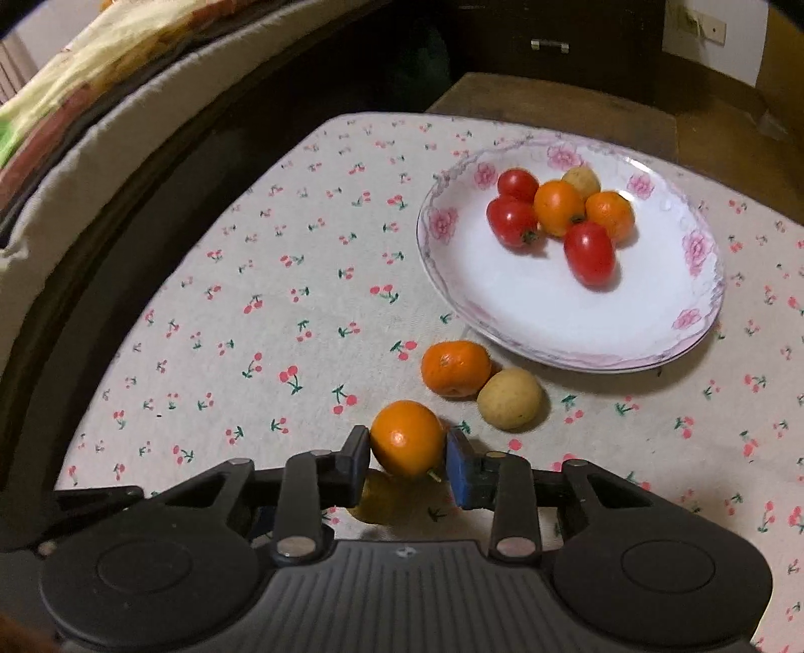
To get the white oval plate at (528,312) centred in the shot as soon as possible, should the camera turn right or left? right
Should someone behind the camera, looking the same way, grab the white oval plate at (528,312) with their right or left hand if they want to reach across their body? left
